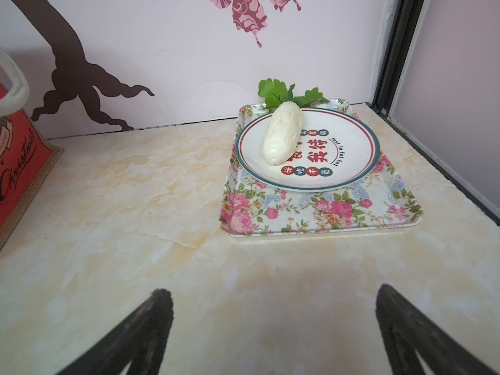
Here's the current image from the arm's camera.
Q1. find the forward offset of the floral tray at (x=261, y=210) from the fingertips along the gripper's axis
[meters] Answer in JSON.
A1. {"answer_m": 0.149}

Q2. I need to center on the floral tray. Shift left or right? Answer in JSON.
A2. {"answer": "left"}

